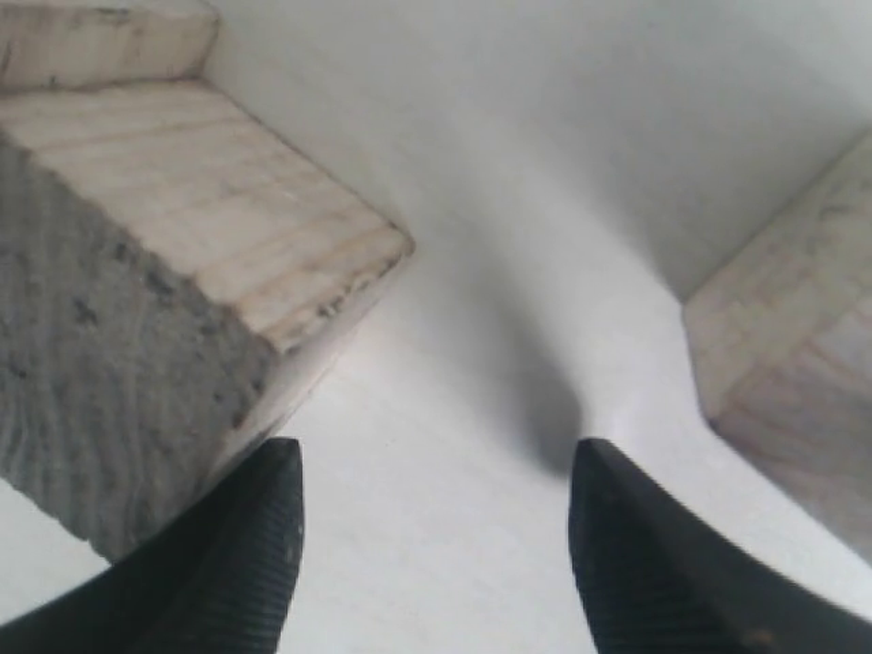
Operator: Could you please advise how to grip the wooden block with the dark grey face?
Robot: Firmly, across opposite flat sides
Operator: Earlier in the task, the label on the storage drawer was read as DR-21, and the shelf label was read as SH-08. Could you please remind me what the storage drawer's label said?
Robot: The storage drawer's label said DR-21.
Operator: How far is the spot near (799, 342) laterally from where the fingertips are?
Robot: Right 4.0cm.
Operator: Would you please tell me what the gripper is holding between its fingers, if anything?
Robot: Nothing
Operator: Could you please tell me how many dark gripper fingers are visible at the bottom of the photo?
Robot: Two
